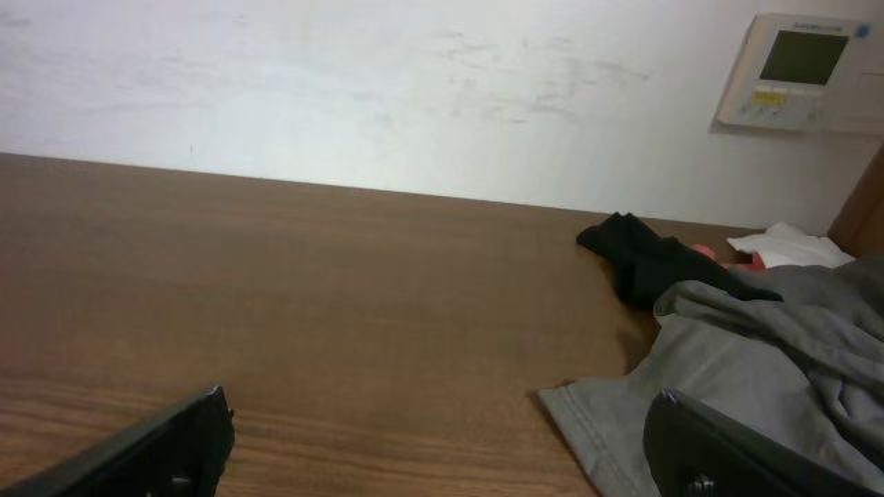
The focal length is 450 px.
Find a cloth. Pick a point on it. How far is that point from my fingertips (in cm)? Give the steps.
Where the fingertips would meet: pixel (437, 411), depth ≈ 9.5 cm
Cloth: pixel (783, 247), depth ≈ 52.5 cm
Forward = object depth − fingertip depth = 52.5 − 9.5 = 43.0 cm
Right of the fingertips ≈ 40.9 cm
Down from the fingertips ≈ -3.4 cm
Distance = √(forward² + right² + down²) = √(43.0² + 40.9² + (-3.4)²) = 59.4 cm
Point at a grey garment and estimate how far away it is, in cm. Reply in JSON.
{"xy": [778, 361], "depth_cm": 29.9}
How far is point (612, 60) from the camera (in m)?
0.534
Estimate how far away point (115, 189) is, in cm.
55.8
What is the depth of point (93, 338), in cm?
33.5
